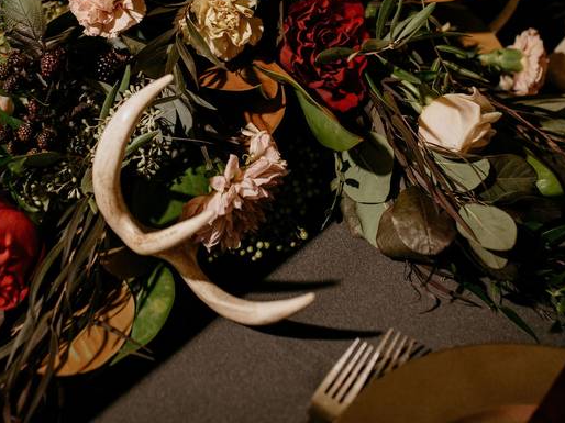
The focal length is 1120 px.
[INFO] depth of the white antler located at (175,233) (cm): 66
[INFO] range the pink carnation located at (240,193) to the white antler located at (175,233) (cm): 6
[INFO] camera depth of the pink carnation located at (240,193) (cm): 70
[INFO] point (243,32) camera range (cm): 74
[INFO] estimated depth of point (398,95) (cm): 77
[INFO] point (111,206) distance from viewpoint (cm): 68
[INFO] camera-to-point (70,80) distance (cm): 75
